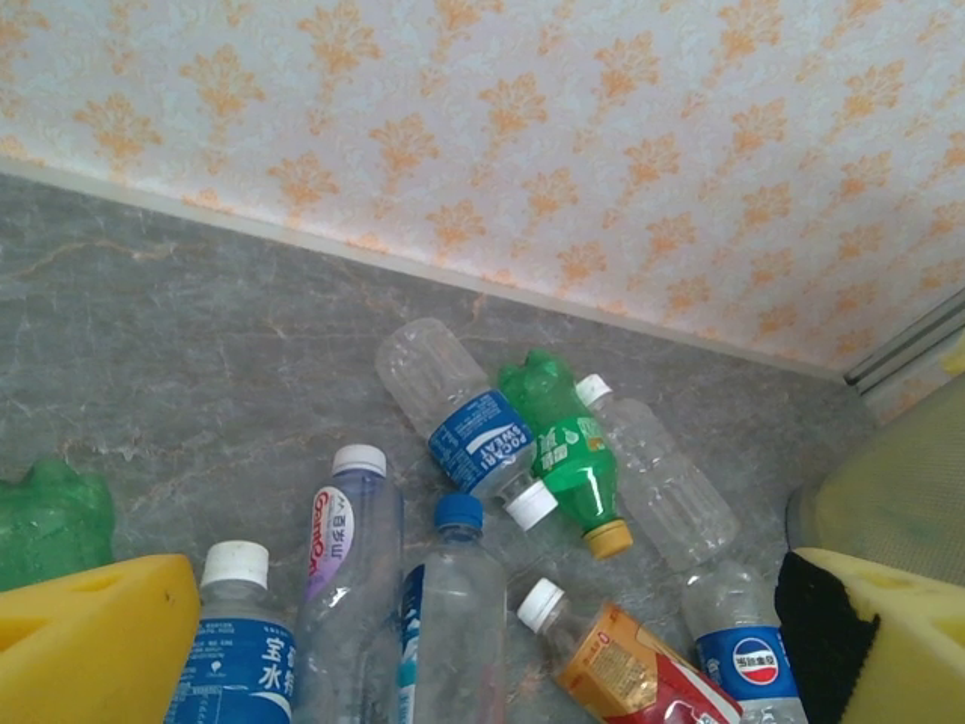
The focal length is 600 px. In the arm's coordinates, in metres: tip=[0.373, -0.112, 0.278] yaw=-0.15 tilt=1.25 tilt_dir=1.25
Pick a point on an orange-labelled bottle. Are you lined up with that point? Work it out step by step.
Orange-labelled bottle: pixel (641, 664)
Spot straight below the gripper: below the image
Gap right in the image ≈ 0.195 m
Gap up in the image ≈ 0.067 m
Image right, in the arm's axes = (cos(yaw), sin(yaw)) = (cos(-0.15), sin(-0.15)) = (0.989, -0.149)
Image up, in the arm's axes = (-sin(yaw), cos(yaw)) = (0.149, 0.989)
Move = gap right · image right + gap up · image up = 0.195 · (0.989, -0.149) + 0.067 · (0.149, 0.989) = (0.203, 0.037) m
Goal = tip + move = (0.373, -0.112) + (0.203, 0.037) = (0.576, -0.075) m
Distance to move = √(0.203² + 0.037²) = 0.206 m
Lined up (within 0.02 m)? 0.206 ≥ 0.02, so no
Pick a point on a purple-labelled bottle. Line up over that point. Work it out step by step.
Purple-labelled bottle: pixel (350, 549)
Spot straight below the gripper: below the image
Gap right in the image ≈ 0.024 m
Gap up in the image ≈ 0.103 m
Image right, in the arm's axes = (cos(yaw), sin(yaw)) = (cos(-0.15), sin(-0.15)) = (0.989, -0.149)
Image up, in the arm's axes = (-sin(yaw), cos(yaw)) = (0.149, 0.989)
Move = gap right · image right + gap up · image up = 0.024 · (0.989, -0.149) + 0.103 · (0.149, 0.989) = (0.039, 0.098) m
Goal = tip + move = (0.373, -0.112) + (0.039, 0.098) = (0.412, -0.014) m
Distance to move = √(0.039² + 0.098²) = 0.105 m
Lined up already (within 0.02 m)? 0.105 ≥ 0.02, so no
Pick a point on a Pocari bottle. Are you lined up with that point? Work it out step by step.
Pocari bottle: pixel (465, 420)
Spot straight below the gripper: below the image
Gap right in the image ≈ 0.083 m
Gap up in the image ≈ 0.204 m
Image right, in the arm's axes = (cos(yaw), sin(yaw)) = (cos(-0.15), sin(-0.15)) = (0.989, -0.149)
Image up, in the arm's axes = (-sin(yaw), cos(yaw)) = (0.149, 0.989)
Move = gap right · image right + gap up · image up = 0.083 · (0.989, -0.149) + 0.204 · (0.149, 0.989) = (0.112, 0.189) m
Goal = tip + move = (0.373, -0.112) + (0.112, 0.189) = (0.485, 0.077) m
Distance to move = √(0.112² + 0.189²) = 0.220 m
Lined up (within 0.02 m)? 0.220 ≥ 0.02, so no
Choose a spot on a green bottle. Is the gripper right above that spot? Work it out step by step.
Green bottle: pixel (569, 457)
Spot straight below the gripper: below the image
Gap right in the image ≈ 0.165 m
Gap up in the image ≈ 0.199 m
Image right, in the arm's axes = (cos(yaw), sin(yaw)) = (cos(-0.15), sin(-0.15)) = (0.989, -0.149)
Image up, in the arm's axes = (-sin(yaw), cos(yaw)) = (0.149, 0.989)
Move = gap right · image right + gap up · image up = 0.165 · (0.989, -0.149) + 0.199 · (0.149, 0.989) = (0.193, 0.172) m
Goal = tip + move = (0.373, -0.112) + (0.193, 0.172) = (0.566, 0.060) m
Distance to move = √(0.193² + 0.172²) = 0.259 m
Lined up (within 0.02 m)? 0.259 ≥ 0.02, so no
